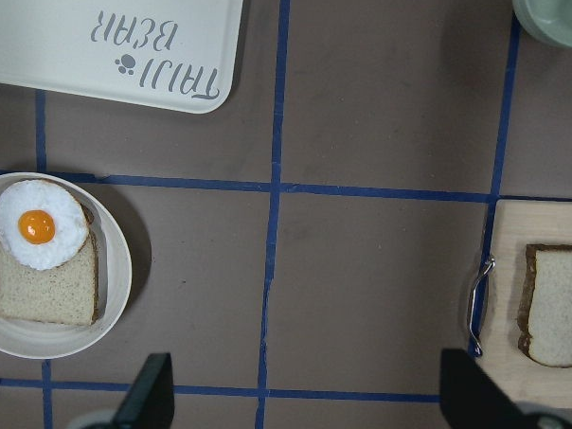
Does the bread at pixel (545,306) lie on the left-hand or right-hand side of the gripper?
Right, judging by the image.
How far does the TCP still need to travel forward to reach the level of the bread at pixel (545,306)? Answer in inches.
Around 12 in to go.
